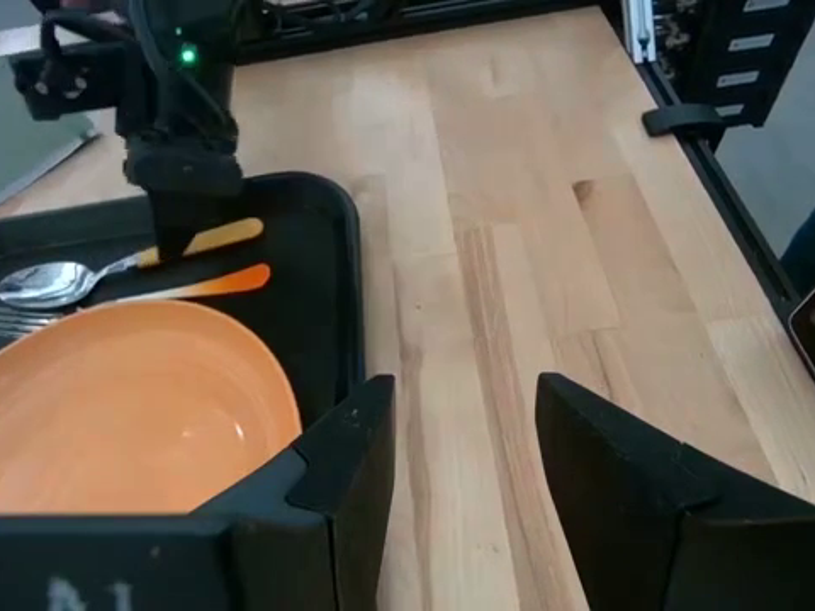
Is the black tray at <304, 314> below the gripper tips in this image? no
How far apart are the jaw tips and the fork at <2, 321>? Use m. 0.430
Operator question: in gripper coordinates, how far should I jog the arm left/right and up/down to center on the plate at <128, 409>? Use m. 0.190 to the left; 0.118 down
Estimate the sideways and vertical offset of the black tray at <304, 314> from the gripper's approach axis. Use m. 0.086 to the left; 0.073 down
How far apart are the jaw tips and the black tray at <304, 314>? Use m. 0.273
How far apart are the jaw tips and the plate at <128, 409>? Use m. 0.300
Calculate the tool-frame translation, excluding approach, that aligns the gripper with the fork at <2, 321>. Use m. 0.317 to the left; 0.090 down
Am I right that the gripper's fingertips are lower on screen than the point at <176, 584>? no
